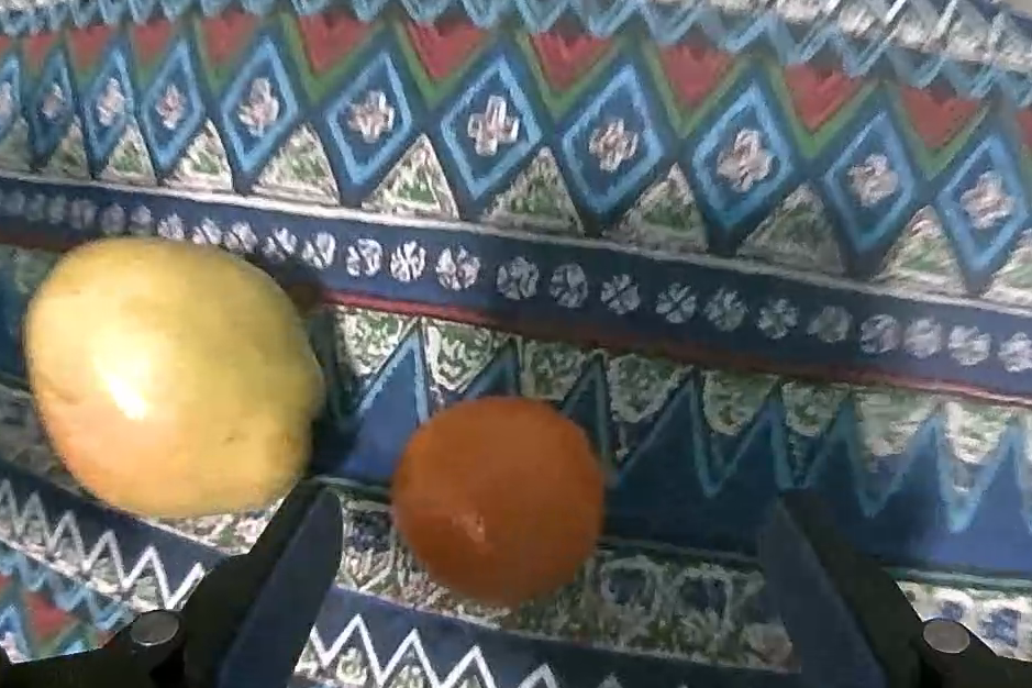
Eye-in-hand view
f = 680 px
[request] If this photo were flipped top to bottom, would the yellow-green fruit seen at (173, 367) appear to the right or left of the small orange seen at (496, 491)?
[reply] Left.
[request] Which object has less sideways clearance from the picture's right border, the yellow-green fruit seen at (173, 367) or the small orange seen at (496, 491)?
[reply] The small orange.
